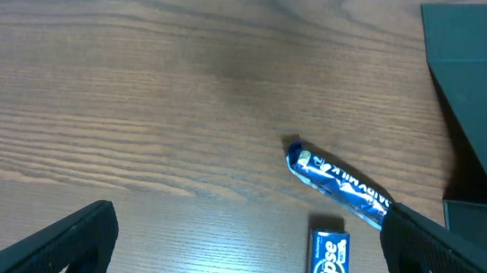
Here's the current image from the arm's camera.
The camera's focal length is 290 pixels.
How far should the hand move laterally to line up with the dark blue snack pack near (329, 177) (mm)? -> Right by 87 mm.
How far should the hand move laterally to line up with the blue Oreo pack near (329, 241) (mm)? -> Right by 85 mm.
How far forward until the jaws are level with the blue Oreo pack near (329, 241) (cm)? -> 13.9 cm.
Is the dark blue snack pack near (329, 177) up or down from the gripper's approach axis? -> Down.
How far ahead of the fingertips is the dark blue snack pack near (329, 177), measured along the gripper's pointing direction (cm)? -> 17.5 cm.
